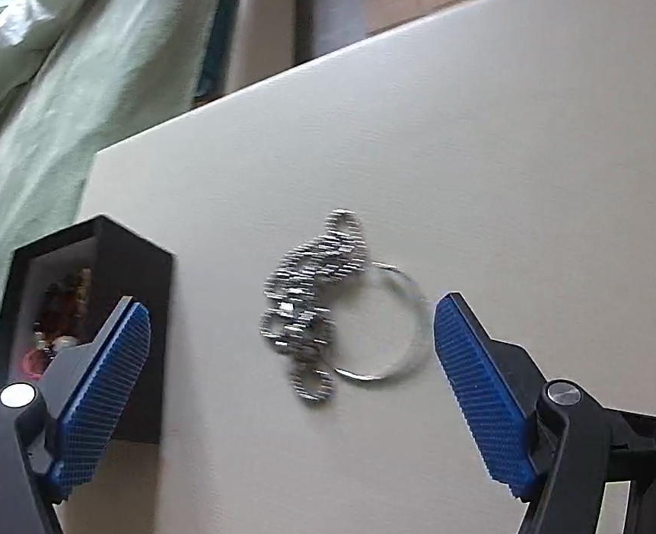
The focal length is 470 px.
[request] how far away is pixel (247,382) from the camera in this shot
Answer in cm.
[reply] 22.1 cm.
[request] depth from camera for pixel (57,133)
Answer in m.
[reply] 0.434 m.
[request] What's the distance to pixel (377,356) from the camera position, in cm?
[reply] 19.5 cm.
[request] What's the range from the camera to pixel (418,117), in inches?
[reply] 8.8 in.
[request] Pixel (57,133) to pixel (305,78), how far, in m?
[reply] 0.325 m.
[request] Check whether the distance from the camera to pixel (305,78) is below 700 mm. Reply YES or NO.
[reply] YES.
